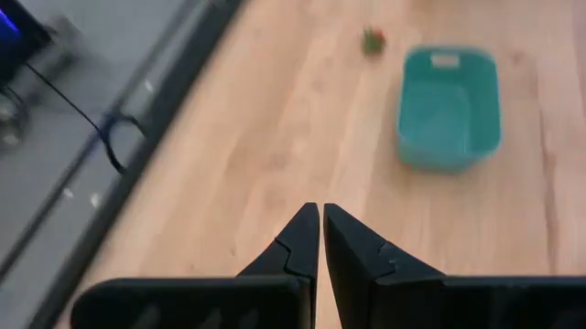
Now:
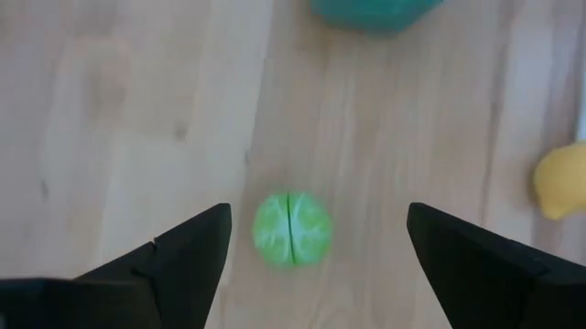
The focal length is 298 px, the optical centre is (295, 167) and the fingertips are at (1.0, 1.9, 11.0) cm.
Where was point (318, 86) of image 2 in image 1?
[403, 207]
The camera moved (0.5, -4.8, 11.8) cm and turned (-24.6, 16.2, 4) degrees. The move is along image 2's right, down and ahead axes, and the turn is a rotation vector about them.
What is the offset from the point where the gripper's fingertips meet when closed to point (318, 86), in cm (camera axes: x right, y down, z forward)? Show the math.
In image 1: (403, 207)
Lens distortion: small
With the camera's turn undone = (403, 207) rotated by (24.6, -16.2, -4) degrees = (314, 72)
Shift in y = 72 - 86 = -14 px
Pixels from centre = 72 - 167 = -95 px
Depth = (focal length * move down - pixels from centre * move ahead) / shift = (298 * (-4.8) - (-95) * 11.8) / (-14) = (-1430.4 - (-1121)) / (-14) = -309.4 / (-14) = 22.1 cm
Right of the camera = (x - centre x) * depth / focal length = (318 - 295) * 22.1 / 298 = 1.7 cm
Down from the camera = (y - centre y) * depth / focal length = (86 - 167) * 22.1 / 298 = -6.0 cm
From the fingertips = (right, down, depth) - fingertips = (1.7, -6.0, 22.1) - (1.0, 1.9, 11.0) = (0.7, -7.9, 11.1) cm
Between the fingers? no
